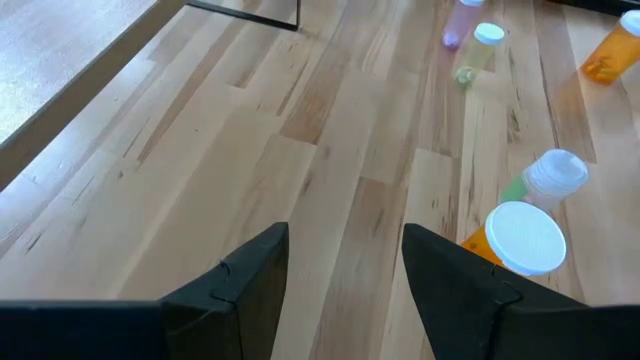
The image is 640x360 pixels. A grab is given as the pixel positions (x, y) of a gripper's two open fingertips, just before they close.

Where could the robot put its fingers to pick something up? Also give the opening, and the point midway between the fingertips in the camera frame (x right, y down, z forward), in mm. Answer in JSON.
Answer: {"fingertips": [[450, 45], [503, 65]], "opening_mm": 58, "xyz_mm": [160, -132, 333]}

